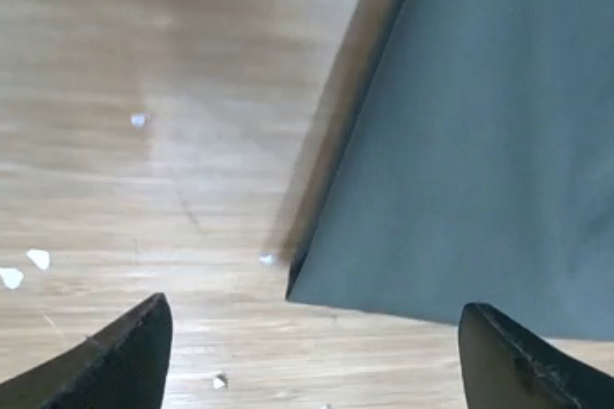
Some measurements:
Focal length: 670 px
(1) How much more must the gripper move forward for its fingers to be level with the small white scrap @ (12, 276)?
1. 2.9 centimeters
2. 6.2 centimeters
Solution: 1
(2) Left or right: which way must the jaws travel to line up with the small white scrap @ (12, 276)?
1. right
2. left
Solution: 2
